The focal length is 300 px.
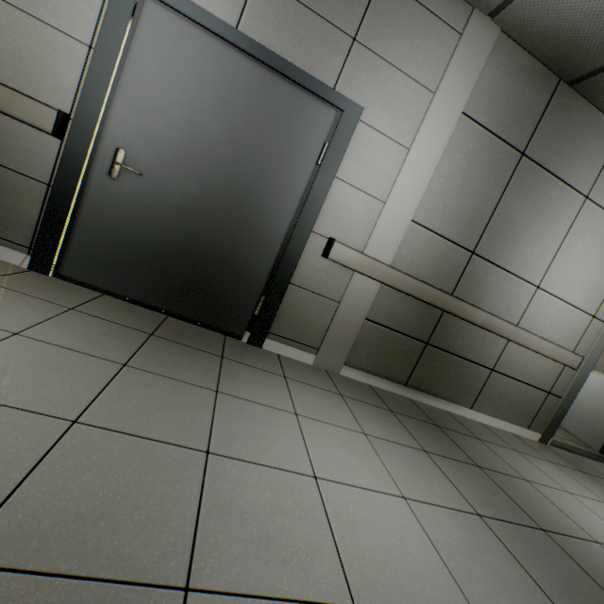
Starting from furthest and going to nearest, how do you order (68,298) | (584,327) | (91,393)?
(584,327) > (68,298) > (91,393)

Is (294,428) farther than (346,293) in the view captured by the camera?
No

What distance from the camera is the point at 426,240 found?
285cm

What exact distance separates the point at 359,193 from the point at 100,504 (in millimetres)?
2563

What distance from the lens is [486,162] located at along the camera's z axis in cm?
279

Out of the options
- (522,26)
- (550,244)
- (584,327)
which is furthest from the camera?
(584,327)

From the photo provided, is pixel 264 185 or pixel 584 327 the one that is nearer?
pixel 264 185

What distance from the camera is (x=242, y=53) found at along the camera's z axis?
2.23m

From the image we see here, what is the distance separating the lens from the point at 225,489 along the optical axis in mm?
1106

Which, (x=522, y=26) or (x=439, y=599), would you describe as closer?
(x=439, y=599)

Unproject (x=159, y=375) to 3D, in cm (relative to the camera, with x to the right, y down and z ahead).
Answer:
(-77, 40, 164)

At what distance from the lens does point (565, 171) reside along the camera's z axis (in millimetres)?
2975

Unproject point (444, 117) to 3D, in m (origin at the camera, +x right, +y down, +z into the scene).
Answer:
(1.22, -1.59, 2.60)

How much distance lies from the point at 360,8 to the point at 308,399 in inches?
117

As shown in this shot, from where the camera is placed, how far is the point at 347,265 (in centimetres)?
270

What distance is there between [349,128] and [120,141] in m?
1.75

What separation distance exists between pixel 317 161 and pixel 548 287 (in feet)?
9.24

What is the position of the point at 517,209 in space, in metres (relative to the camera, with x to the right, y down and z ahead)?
(2.12, -0.90, 2.96)

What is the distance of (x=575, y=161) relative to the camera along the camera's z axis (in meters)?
2.97

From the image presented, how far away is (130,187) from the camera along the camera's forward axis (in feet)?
7.44

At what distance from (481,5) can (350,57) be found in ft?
3.74

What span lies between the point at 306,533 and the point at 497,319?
2.96m

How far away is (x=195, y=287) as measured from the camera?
2516mm
